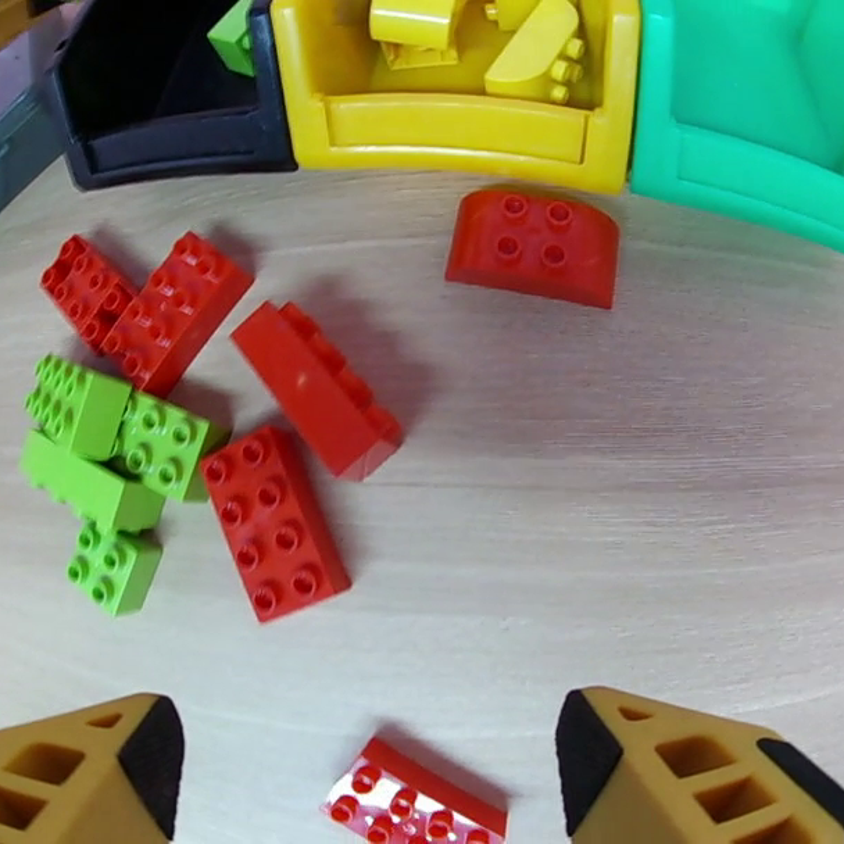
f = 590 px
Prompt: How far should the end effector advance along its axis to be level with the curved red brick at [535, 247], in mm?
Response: 137 millimeters or so.

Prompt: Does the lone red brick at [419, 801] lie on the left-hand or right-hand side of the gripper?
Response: Confirmed: right.

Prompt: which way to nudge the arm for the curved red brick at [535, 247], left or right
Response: Right, no doubt.

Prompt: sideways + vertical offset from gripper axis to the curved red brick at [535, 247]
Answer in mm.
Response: It's 57 millimeters right and 57 millimeters up.

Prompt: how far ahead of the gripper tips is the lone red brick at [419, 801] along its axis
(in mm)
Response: About 38 millimeters along the axis.

